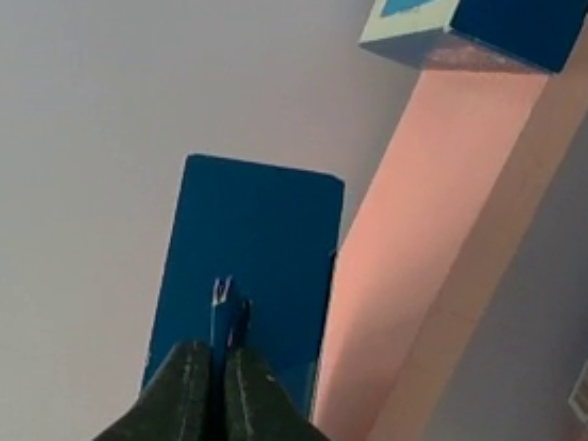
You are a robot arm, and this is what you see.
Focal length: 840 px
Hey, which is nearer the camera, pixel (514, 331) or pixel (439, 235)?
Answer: pixel (439, 235)
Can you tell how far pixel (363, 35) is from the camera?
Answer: 0.400 metres
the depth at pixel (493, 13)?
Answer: 0.231 metres
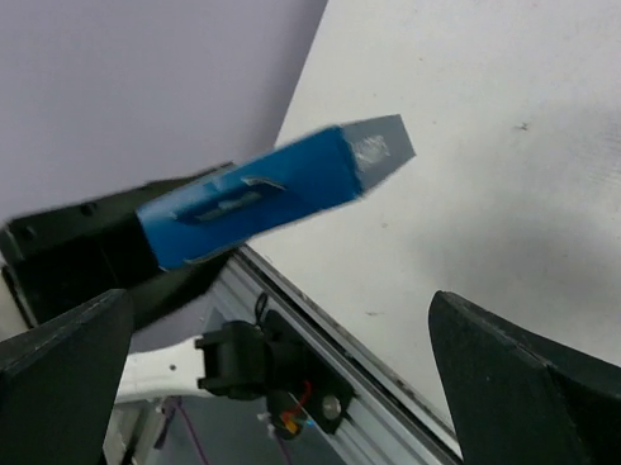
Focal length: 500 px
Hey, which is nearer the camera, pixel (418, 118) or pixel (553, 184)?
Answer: pixel (553, 184)
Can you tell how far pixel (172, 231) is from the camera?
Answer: 0.245 metres
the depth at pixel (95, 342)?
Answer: 0.119 metres
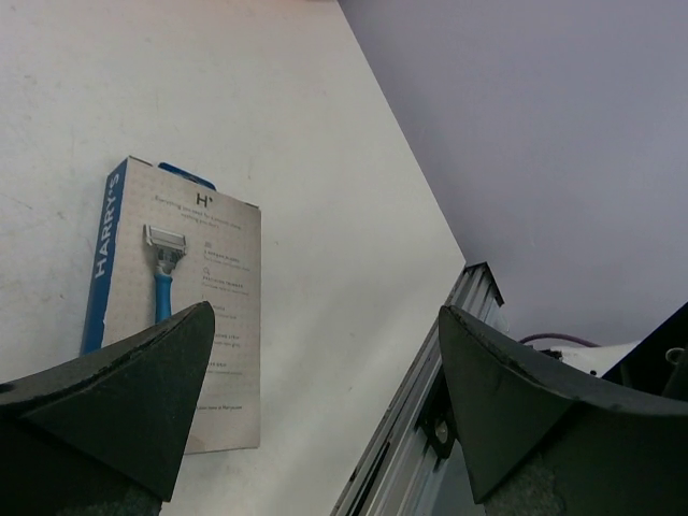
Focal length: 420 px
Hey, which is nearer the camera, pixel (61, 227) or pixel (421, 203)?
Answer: pixel (61, 227)
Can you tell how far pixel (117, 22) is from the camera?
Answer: 0.343 metres
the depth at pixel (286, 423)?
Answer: 0.359 metres
